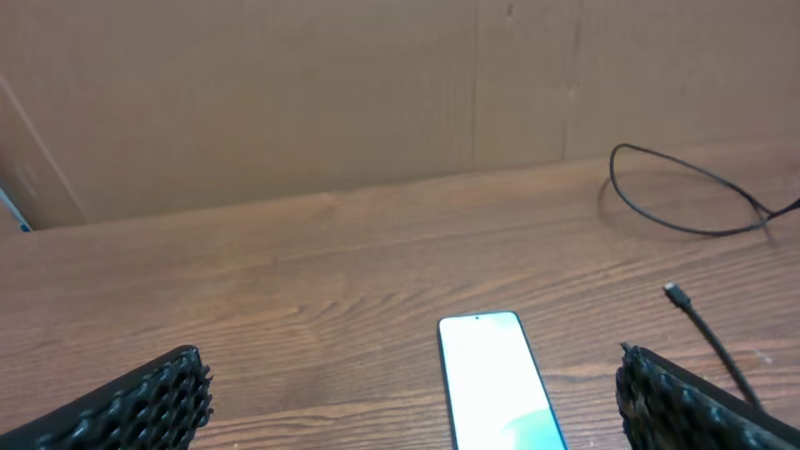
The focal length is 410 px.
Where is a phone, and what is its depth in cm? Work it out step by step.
Pixel: (501, 408)
Edge pixels: (446, 391), (540, 378)
Span in pixels = √((540 − 446)² + (391 − 378)²) = 95 px
Actual span ≈ 7.5 cm
Distance from the camera = focal length × actual span ÷ span in pixels = 410 × 7.5 ÷ 95 = 32.4 cm
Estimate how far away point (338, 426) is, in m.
0.311
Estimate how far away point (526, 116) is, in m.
0.616
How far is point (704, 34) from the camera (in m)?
0.572
